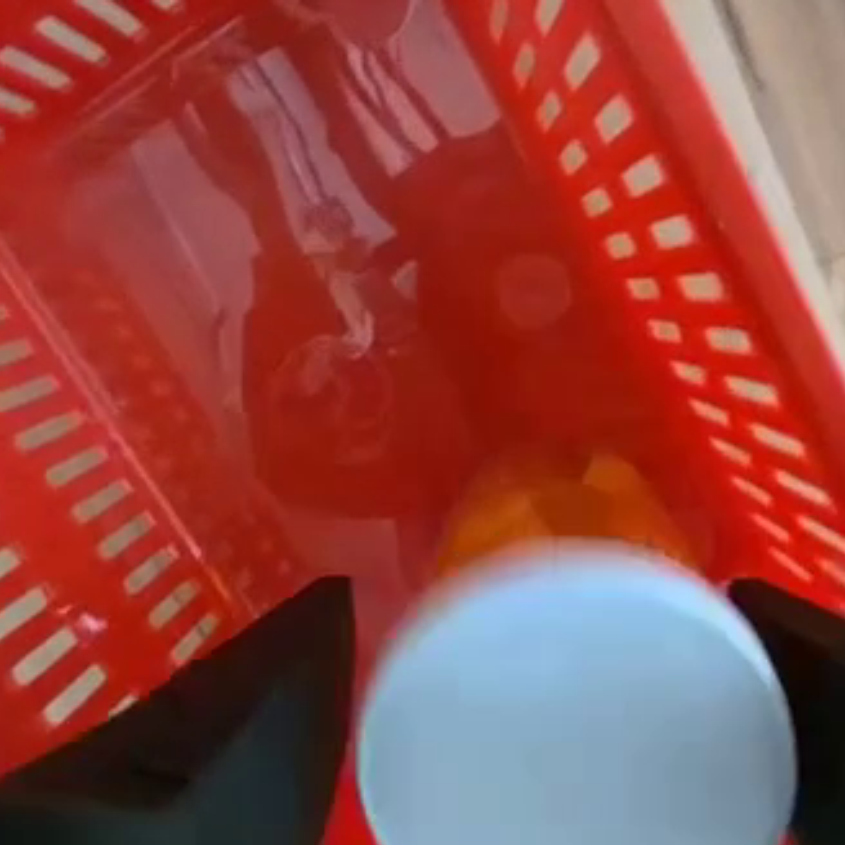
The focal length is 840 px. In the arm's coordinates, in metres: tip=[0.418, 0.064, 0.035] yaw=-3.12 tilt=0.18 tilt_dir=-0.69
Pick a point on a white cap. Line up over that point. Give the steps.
White cap: pixel (575, 750)
Spot straight below the gripper: (552, 608)
Gap right in the picture ≈ 0.003 m
Gap up in the picture ≈ -0.005 m
Picture right, in the arm's axes = (cos(yaw), sin(yaw)) = (cos(-3.12), sin(-3.12)) = (-1.000, -0.022)
Picture up, in the arm's axes = (-sin(yaw), cos(yaw)) = (0.022, -1.000)
Move = gap right · picture right + gap up · picture up = 0.003 · (-1.000, -0.022) + (-0.005) · (0.022, -1.000) = (-0.003, 0.005) m
Target = tip + move = (0.418, 0.064) + (-0.003, 0.005) = (0.415, 0.069) m
Length of the move = √((-0.003)² + 0.005²) = 0.006 m
Lined up already (within 0.02 m)? 0.006 < 0.02, so yes
